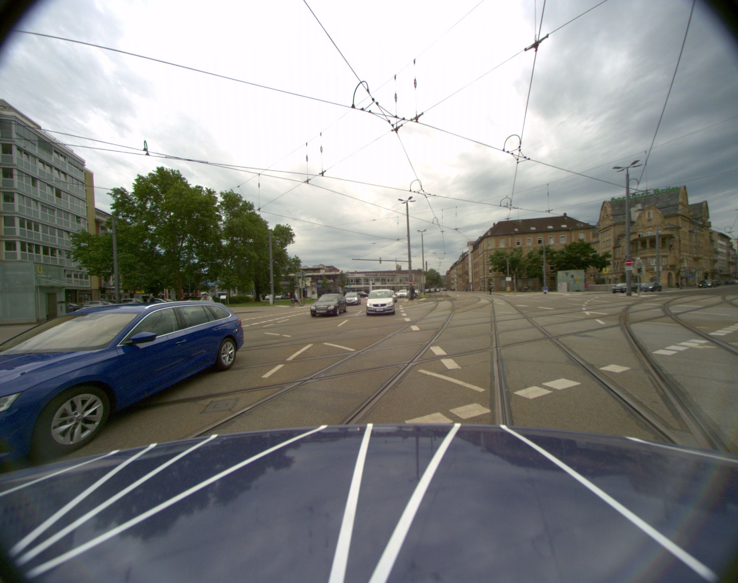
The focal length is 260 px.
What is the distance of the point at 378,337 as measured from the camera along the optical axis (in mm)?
8953

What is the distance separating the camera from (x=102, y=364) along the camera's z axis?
3.08m

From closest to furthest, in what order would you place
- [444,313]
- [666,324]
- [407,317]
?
[666,324], [407,317], [444,313]

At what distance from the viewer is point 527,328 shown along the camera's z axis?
941cm

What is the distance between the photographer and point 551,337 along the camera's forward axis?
25.9 ft

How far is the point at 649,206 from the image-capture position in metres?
65.1

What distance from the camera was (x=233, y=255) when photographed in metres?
47.6

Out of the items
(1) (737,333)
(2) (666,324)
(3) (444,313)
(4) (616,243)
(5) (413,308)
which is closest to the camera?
(1) (737,333)

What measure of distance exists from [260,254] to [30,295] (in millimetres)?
28401

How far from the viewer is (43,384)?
2581mm

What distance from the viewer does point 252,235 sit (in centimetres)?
4245

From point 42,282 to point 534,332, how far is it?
30.7m

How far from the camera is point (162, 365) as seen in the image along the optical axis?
147 inches

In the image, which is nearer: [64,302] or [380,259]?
[64,302]

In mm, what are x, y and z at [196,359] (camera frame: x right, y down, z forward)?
(-2990, 1116, 4455)

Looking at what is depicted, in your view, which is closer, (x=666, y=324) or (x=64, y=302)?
(x=666, y=324)

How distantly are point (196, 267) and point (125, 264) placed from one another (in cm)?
1088

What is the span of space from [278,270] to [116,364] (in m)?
50.6

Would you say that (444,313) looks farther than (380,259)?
No

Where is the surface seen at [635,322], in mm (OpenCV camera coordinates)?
(10180, 1070, 9962)

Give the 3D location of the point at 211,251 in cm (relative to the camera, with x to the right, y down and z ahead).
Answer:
(-2335, -627, 3813)

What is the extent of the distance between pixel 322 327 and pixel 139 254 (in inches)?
1583

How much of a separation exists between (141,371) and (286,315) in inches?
624
